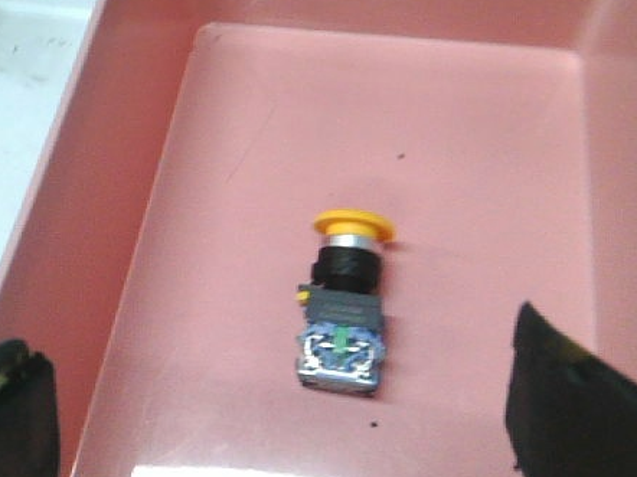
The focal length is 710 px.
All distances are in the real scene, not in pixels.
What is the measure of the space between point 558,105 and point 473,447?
0.597 ft

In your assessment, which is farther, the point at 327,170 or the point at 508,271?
the point at 327,170

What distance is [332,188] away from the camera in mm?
364

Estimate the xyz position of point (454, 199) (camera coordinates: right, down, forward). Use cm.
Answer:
(6.8, -2.0, 36.1)

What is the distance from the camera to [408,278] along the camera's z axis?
1.130ft

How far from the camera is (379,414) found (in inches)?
12.51

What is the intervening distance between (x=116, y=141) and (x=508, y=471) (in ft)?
0.720

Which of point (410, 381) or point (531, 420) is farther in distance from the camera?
point (410, 381)

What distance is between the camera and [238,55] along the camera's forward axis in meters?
0.399

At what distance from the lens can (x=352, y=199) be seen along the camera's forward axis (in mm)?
361

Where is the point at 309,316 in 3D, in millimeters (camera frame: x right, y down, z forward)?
(-4, 33, 304)

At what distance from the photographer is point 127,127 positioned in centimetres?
32.7

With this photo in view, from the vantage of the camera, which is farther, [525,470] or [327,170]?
[327,170]

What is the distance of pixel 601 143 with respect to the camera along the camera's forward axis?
34.3 centimetres

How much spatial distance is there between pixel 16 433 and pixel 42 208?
17.4cm

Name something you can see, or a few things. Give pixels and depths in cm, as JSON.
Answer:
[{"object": "pink bin", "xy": [95, 196], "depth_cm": 30.2}, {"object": "button", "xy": [346, 294], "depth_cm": 30.8}]

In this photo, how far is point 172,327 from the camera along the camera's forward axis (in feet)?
1.097

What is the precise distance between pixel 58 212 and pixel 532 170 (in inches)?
9.08
